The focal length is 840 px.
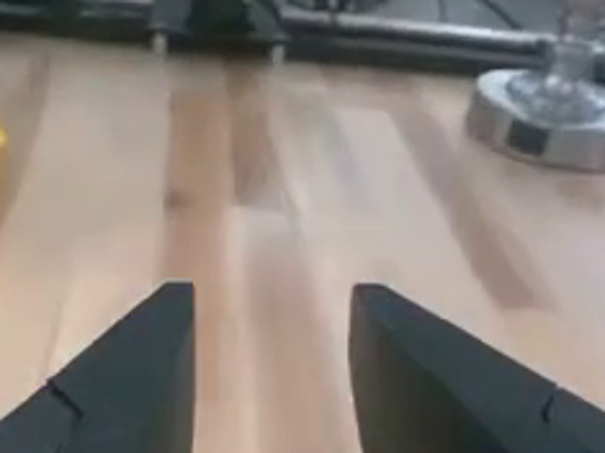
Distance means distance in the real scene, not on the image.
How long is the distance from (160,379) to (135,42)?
2.297 ft

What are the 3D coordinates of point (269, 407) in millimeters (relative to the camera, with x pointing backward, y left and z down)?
(-358, 15, 76)

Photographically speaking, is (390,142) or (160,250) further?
(390,142)

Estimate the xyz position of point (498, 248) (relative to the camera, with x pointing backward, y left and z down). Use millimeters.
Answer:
(-516, -114, 12)

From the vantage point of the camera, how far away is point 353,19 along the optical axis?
2.707 ft

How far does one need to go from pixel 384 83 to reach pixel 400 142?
129 mm

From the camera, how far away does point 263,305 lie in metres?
0.423

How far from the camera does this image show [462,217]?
0.542m

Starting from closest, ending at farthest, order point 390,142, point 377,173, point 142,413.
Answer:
1. point 142,413
2. point 377,173
3. point 390,142

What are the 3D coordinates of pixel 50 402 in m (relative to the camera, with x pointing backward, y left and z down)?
(-0.071, 0.022, 0.015)

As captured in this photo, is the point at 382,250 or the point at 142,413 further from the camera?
the point at 382,250

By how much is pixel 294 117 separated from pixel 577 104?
20.8cm

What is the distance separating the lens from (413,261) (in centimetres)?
48.4

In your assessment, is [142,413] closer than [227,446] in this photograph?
Yes

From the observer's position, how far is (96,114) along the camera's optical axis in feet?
1.932

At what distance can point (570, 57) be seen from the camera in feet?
2.092

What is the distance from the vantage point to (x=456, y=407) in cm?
7.7

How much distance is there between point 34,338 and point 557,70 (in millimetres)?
446

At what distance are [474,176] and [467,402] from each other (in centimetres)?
53.8

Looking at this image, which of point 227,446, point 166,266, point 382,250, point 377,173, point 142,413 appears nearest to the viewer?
point 142,413

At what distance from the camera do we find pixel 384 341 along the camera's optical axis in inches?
3.70

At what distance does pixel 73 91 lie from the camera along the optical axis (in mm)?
621
